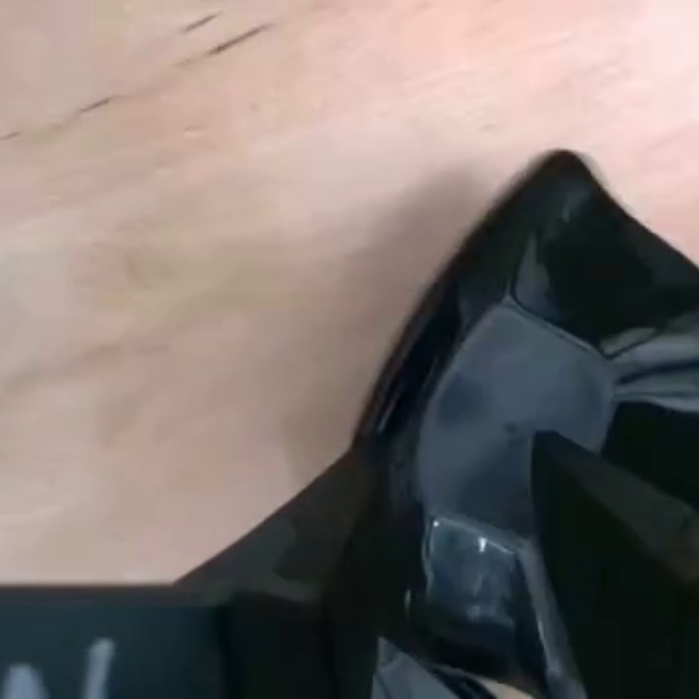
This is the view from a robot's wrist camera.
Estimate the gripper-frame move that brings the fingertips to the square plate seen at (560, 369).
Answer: 15 millimeters right, then 18 millimeters up, then 0 millimeters forward
